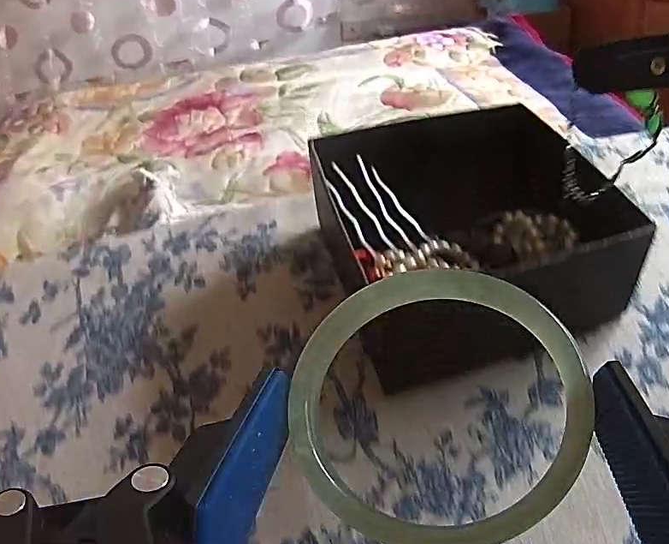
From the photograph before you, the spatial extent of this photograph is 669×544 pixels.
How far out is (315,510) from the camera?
0.604 ft

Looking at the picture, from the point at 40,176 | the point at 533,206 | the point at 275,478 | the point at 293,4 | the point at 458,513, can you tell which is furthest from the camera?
the point at 293,4

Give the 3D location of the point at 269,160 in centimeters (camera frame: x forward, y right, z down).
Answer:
(91.6, -11.9, -19.4)

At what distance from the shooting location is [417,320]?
0.187 meters

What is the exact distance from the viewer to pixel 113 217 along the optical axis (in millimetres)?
817

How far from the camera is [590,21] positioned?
5.072ft

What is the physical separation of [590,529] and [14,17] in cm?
219.7

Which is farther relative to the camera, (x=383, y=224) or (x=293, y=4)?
(x=293, y=4)

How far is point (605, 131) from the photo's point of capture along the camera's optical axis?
902 millimetres

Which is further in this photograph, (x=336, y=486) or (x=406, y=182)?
(x=406, y=182)

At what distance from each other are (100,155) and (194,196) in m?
0.338

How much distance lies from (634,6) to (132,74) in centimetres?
183.0

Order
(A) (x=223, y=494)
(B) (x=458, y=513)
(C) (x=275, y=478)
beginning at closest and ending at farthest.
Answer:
1. (A) (x=223, y=494)
2. (B) (x=458, y=513)
3. (C) (x=275, y=478)

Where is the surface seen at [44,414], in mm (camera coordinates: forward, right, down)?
(227, -147, 71)

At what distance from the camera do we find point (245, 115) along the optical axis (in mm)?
1080

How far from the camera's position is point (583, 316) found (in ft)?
0.708

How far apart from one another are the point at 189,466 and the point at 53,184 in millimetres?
1021

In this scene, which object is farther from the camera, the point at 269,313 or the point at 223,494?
the point at 269,313

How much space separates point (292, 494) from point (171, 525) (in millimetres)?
127

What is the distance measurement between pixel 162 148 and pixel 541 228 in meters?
0.927

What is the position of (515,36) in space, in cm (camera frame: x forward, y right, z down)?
(124.8, 46.6, -63.3)

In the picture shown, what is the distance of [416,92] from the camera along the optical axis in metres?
1.078

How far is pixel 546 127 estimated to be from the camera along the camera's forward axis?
0.258 meters
